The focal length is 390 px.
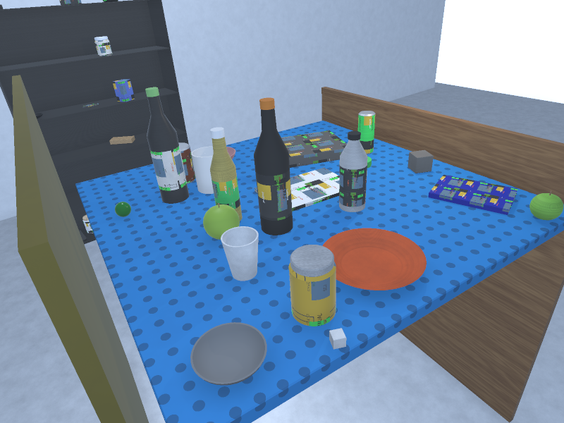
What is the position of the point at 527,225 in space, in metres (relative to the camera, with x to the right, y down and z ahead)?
(0.549, 0.031, 0.869)

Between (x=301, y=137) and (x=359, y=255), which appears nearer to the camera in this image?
(x=359, y=255)

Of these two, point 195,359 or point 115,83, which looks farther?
point 115,83

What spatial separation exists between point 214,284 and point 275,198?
226mm

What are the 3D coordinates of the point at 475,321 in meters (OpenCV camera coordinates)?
(0.641, 0.365, 1.289)

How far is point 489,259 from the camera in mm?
771

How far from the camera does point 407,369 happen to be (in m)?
1.503

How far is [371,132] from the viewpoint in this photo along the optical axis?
49.48 inches

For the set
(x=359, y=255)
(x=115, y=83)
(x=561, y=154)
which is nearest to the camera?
(x=359, y=255)

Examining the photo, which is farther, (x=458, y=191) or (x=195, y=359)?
(x=458, y=191)

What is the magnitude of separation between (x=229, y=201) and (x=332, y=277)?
1.295 ft

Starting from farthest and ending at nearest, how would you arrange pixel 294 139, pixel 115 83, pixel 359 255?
1. pixel 115 83
2. pixel 294 139
3. pixel 359 255

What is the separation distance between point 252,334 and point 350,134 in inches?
20.00

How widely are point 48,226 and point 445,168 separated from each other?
3.551ft

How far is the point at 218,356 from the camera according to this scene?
1.972ft

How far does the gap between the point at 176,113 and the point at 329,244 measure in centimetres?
208.6

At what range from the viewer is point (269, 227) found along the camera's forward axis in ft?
2.920

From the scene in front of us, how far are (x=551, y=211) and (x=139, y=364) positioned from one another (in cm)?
153.1

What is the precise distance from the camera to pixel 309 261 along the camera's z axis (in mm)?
606

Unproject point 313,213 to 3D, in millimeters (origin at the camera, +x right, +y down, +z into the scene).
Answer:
(78, 6, 972)

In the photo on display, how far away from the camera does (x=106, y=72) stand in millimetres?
2357

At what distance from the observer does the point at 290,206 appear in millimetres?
888

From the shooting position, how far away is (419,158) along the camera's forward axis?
111.8 centimetres
